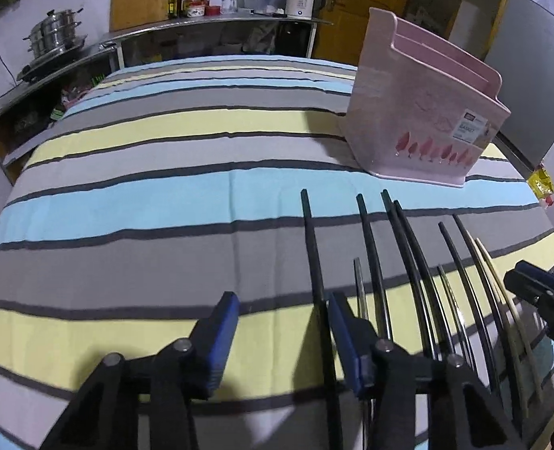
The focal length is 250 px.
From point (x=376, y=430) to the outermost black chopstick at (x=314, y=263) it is 11 cm.
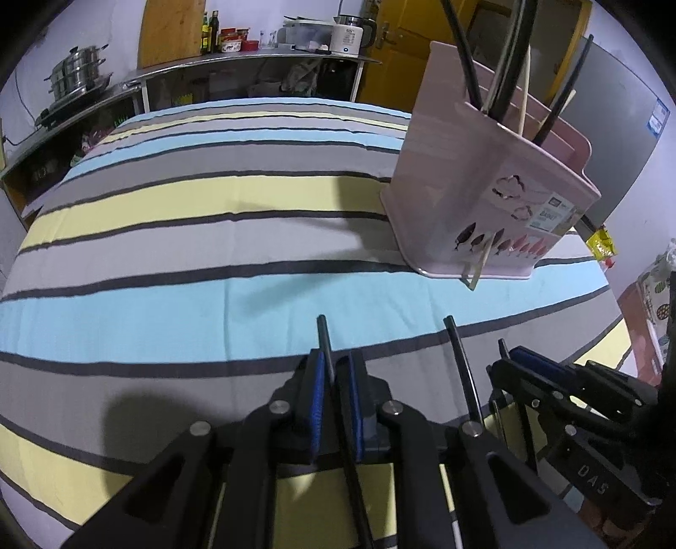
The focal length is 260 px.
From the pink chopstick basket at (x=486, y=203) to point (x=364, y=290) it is 9 cm.
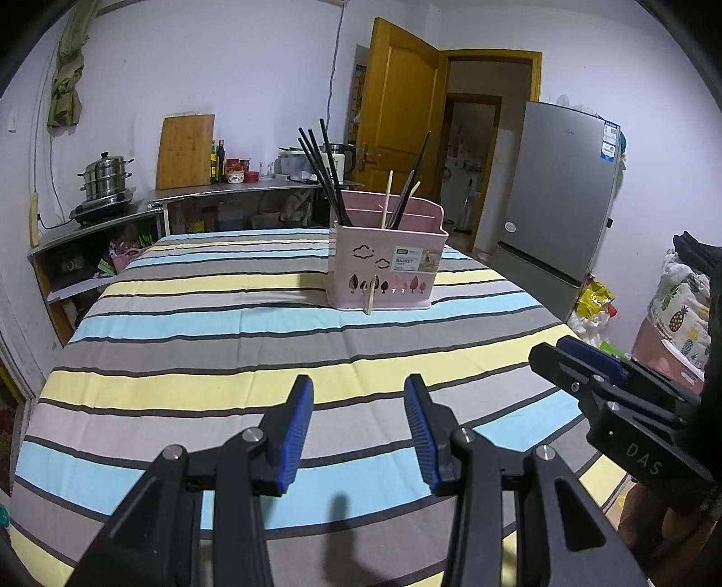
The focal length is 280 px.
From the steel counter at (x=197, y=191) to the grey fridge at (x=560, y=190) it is 166 cm.
